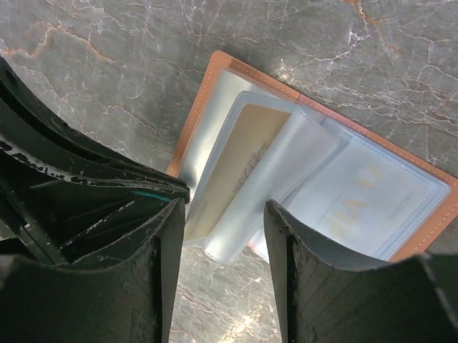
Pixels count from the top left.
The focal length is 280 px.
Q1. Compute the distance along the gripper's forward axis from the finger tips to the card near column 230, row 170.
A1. Around 14 mm to go.

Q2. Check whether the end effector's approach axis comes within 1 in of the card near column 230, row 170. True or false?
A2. True.

